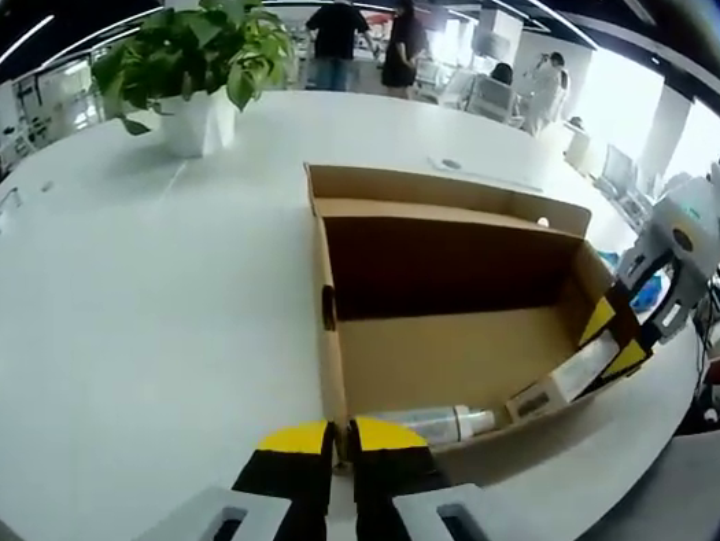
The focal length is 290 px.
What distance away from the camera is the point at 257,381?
19.6cm

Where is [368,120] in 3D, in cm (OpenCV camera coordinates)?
(2.5, -37.7, 65.8)

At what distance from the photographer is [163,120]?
0.36 m

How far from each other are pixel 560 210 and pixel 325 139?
0.43m

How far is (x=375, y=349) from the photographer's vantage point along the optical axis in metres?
0.23

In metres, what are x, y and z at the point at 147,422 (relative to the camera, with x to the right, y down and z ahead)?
(-0.159, 0.112, 0.151)

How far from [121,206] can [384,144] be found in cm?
49.0

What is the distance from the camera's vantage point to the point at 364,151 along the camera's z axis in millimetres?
504

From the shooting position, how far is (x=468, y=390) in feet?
0.69

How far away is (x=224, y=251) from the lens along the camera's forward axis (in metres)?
0.28

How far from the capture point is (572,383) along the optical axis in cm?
14.8

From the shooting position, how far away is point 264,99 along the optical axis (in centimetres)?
74.8

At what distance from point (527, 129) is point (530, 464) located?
370.9 cm

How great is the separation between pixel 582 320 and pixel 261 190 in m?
0.44

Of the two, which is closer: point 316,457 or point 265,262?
point 316,457

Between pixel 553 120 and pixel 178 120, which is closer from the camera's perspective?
pixel 178 120

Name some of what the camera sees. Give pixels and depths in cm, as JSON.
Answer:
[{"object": "potted plant", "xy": [198, 67], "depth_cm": 29.7}, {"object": "tube", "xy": [435, 422], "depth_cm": 16.4}, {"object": "white bench", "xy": [140, 321], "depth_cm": 20.8}, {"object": "box", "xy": [456, 308], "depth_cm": 26.9}]

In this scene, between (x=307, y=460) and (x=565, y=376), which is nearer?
(x=307, y=460)
